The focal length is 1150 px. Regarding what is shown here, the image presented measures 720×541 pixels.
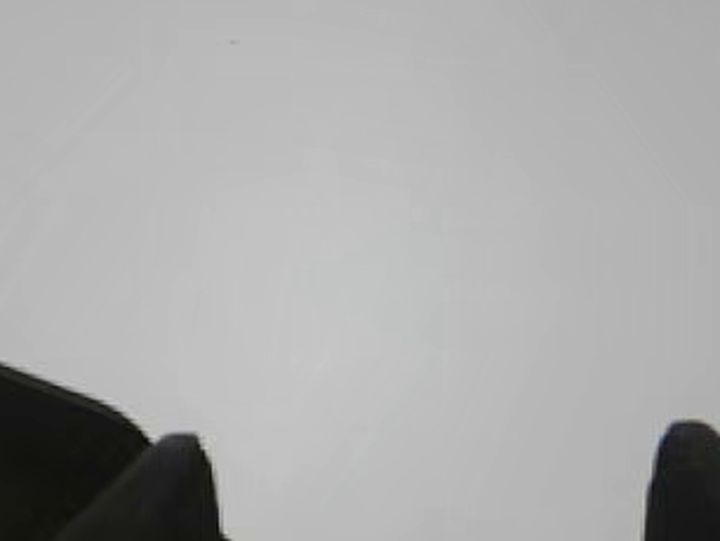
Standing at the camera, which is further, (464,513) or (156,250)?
(156,250)

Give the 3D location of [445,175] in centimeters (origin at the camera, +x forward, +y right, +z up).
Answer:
(36.2, 2.7, 3.0)

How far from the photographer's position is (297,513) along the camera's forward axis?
0.319 m

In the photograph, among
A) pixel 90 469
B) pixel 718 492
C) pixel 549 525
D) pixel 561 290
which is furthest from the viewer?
pixel 90 469

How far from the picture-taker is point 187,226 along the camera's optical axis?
0.361 meters

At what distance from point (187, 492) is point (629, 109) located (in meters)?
0.289

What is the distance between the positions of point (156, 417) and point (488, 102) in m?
0.144

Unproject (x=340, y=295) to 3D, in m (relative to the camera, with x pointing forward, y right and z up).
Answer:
(0.347, -0.006, -0.007)

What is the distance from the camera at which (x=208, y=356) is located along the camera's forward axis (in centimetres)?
34.2

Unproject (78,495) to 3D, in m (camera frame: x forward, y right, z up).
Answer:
(1.030, -0.244, -0.196)

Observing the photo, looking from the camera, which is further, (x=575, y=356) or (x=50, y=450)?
(x=50, y=450)

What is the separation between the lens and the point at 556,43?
0.381m

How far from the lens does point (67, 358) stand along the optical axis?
345mm

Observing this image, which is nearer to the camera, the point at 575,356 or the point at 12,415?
the point at 575,356

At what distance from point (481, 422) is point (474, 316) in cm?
3.3

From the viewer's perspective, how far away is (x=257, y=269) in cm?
35.3

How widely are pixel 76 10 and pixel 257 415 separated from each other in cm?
16.1

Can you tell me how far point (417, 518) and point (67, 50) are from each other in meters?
0.197

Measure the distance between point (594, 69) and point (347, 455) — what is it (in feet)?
0.497

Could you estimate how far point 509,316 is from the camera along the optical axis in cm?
33.9

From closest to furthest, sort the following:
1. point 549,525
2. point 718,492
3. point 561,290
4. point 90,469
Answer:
point 718,492 < point 549,525 < point 561,290 < point 90,469

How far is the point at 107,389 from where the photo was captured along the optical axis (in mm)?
340

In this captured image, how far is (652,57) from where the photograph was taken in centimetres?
37.5
